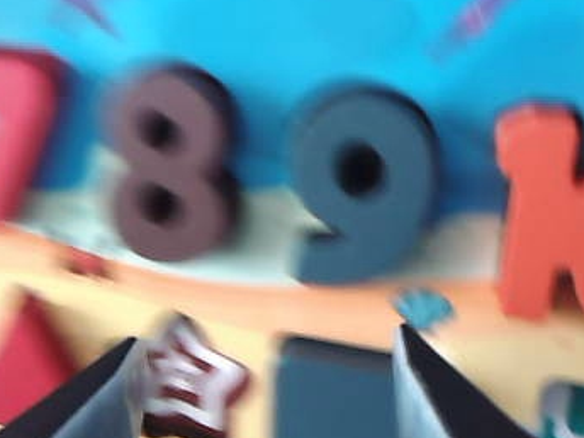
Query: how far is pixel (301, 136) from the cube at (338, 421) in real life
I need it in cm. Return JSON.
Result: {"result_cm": 6.9}
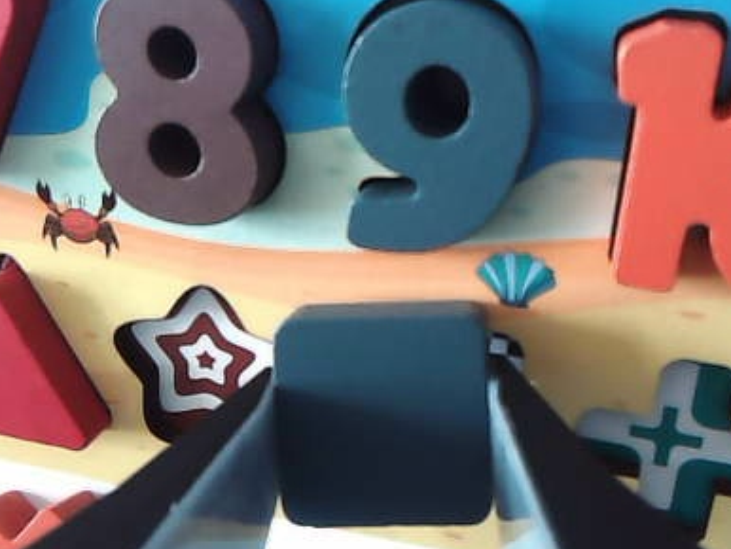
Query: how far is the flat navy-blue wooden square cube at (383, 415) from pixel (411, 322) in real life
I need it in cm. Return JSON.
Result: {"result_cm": 1.3}
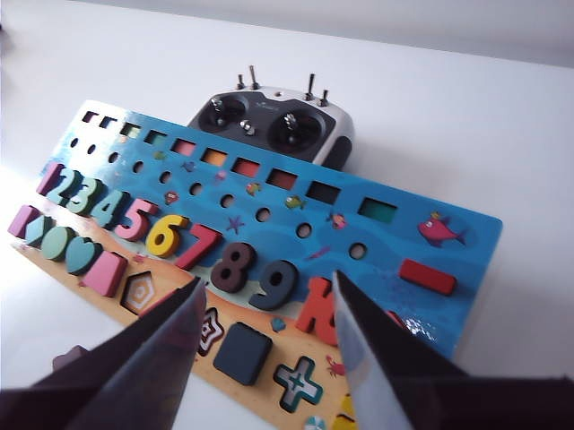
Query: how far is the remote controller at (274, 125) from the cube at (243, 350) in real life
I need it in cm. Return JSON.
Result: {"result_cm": 20.1}
